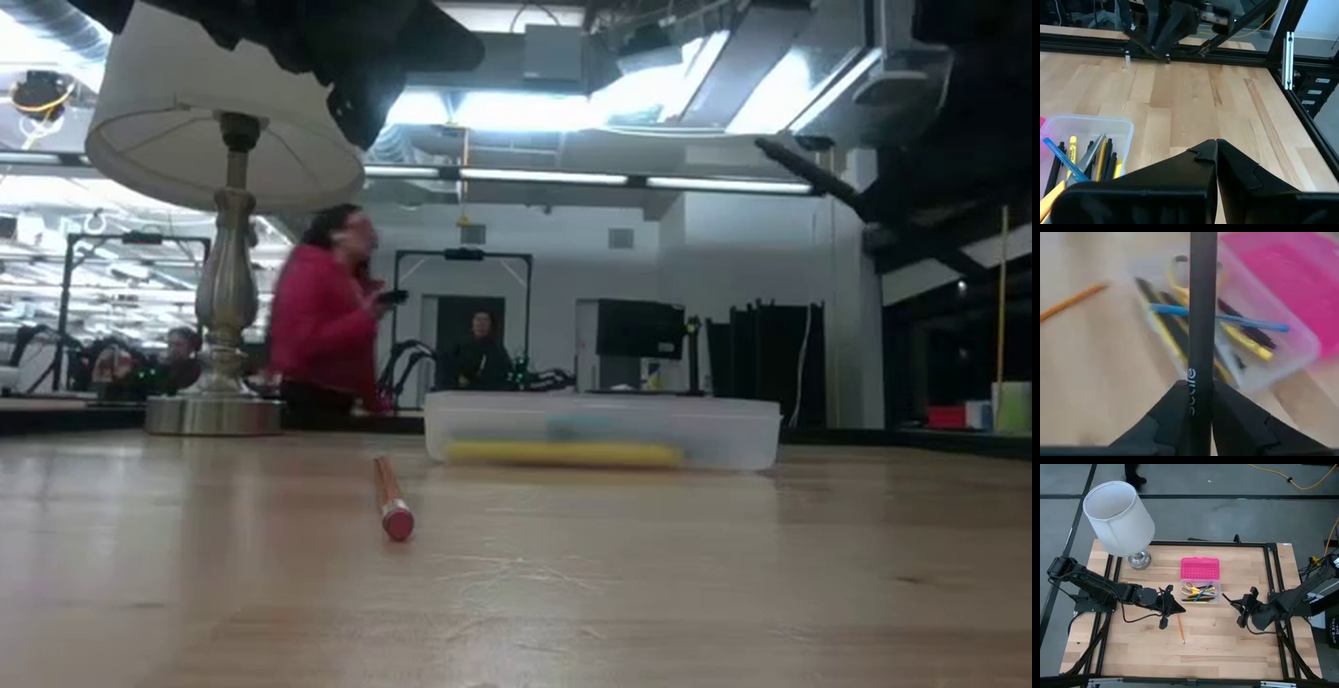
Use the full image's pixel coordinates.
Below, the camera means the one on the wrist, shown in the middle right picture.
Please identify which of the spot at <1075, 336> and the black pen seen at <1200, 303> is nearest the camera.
the black pen seen at <1200, 303>

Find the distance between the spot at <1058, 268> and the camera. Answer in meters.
That's 0.383 m.

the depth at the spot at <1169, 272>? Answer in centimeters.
It's roughly 34.7 cm from the lens.

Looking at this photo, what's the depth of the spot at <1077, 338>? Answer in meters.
Close to 0.306 m.

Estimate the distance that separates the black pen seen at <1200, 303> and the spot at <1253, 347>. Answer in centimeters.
~20.2 cm

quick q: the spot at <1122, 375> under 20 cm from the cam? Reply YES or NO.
NO.

